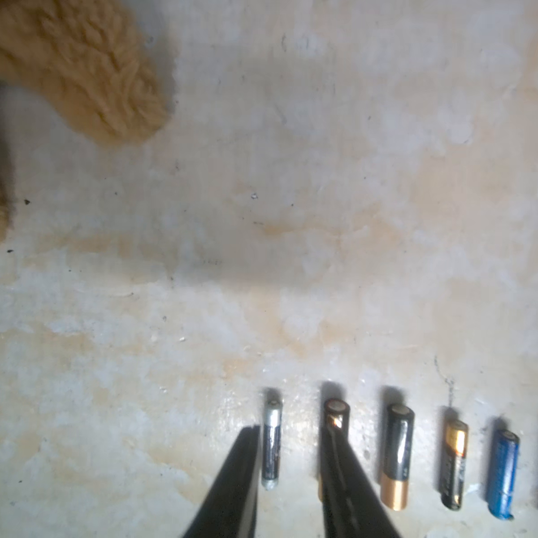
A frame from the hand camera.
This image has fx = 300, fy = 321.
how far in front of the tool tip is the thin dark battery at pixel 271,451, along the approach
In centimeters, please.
4.0

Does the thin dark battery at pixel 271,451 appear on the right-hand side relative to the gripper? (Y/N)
N

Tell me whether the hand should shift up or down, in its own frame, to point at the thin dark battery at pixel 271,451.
down

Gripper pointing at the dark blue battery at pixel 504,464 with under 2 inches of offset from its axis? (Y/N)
N

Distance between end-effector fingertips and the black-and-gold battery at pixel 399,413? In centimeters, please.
8.0

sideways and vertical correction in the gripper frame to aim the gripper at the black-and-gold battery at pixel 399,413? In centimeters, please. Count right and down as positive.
5.1, 4.3

